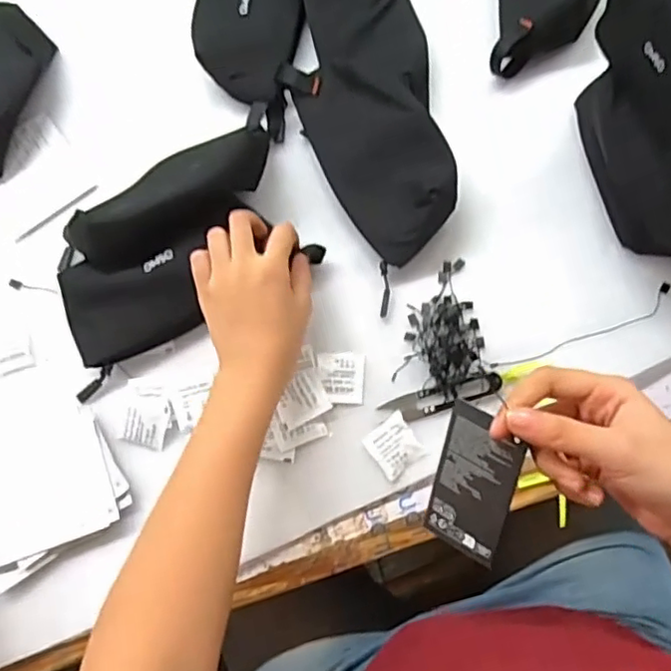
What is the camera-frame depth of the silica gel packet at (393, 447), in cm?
49.3
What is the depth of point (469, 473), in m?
0.353
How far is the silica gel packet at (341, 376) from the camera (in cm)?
51.2
